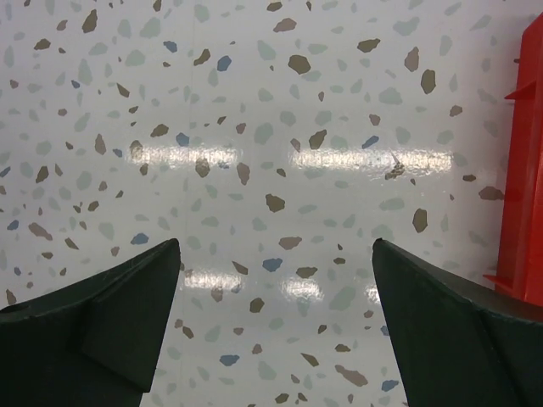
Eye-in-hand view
The spot at (501, 288) and the spot at (465, 285): which is further from the camera?
A: the spot at (465, 285)
B: the spot at (501, 288)
B
How far apart are the spot at (155, 291) and the spot at (376, 85) in real space, point to point?
A: 15.2cm
B: 25.4cm
C: 9.1cm
B
Tell me if the spot at (155, 291) is farther away than the spot at (193, 176).
A: No
B: Yes
A
what's the real distance the spot at (193, 176) to the spot at (501, 288)
A: 43.9cm
B: 68.3cm
C: 18.1cm
D: 28.1cm
D
need distance the spot at (433, 383) to the spot at (37, 294)
A: 27.7cm
B: 13.6cm
C: 39.6cm
D: 19.4cm
C
Nearer to camera: the spot at (376, 85), or the spot at (37, 294)?
A: the spot at (376, 85)
B: the spot at (37, 294)
A
